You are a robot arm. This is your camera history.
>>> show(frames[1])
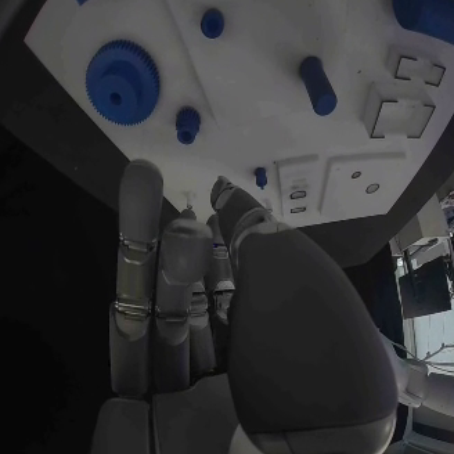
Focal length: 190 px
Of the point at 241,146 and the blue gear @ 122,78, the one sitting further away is the point at 241,146.
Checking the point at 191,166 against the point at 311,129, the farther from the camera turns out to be the point at 191,166.
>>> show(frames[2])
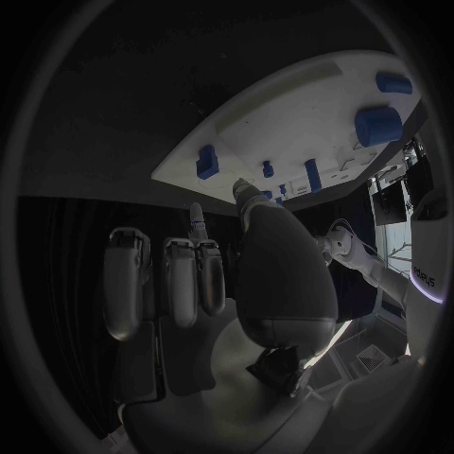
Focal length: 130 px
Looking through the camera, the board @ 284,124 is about 3.5 inches away.
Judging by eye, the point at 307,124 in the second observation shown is 3.5 inches from the camera.
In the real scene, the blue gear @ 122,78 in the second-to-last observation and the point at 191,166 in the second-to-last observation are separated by 4.7 inches, point to point.
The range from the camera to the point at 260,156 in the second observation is 5.3 inches.
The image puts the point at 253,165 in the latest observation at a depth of 6.1 inches.
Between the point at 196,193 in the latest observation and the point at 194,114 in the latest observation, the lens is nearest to the point at 194,114 in the latest observation.
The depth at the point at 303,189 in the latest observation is 11.6 inches.
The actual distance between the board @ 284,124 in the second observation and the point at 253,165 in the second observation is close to 2.6 inches.
